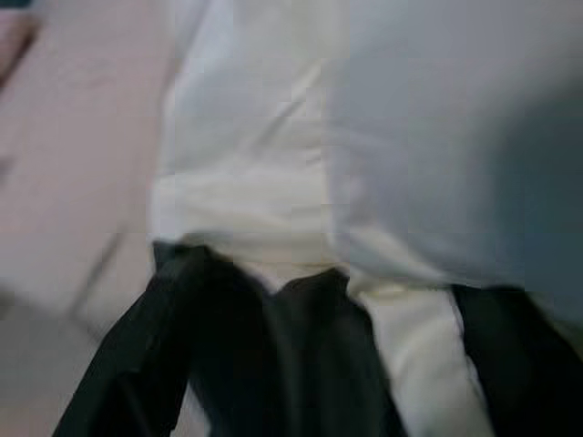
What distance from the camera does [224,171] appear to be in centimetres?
11.4

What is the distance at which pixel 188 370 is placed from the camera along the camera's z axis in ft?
0.263

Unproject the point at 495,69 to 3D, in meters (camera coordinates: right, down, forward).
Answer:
(0.053, -0.038, 0.097)

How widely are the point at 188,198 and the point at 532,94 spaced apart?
99 millimetres

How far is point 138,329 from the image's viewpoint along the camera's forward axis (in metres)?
0.071

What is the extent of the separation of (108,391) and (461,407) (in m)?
0.068

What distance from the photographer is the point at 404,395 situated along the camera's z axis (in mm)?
80

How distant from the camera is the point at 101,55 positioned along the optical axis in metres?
0.718

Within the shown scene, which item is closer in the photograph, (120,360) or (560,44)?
(120,360)

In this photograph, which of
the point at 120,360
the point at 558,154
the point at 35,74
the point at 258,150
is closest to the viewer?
the point at 120,360

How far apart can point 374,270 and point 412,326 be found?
0.58 inches

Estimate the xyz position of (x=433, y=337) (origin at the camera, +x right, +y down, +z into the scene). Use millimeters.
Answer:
(31, 27, 82)

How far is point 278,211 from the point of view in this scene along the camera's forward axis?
105 mm

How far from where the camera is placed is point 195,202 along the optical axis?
115 millimetres

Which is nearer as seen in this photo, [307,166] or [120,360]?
[120,360]

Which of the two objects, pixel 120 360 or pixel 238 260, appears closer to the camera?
pixel 120 360

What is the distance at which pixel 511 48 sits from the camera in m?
0.097

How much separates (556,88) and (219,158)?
9.2cm

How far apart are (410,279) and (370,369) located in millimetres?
22

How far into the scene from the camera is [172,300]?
0.253 feet

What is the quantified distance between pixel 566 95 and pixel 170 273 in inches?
4.12

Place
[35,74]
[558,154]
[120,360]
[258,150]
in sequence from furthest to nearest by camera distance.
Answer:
1. [35,74]
2. [258,150]
3. [558,154]
4. [120,360]

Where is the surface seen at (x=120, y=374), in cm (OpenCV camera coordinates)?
(-3.0, 2.7, 6.3)
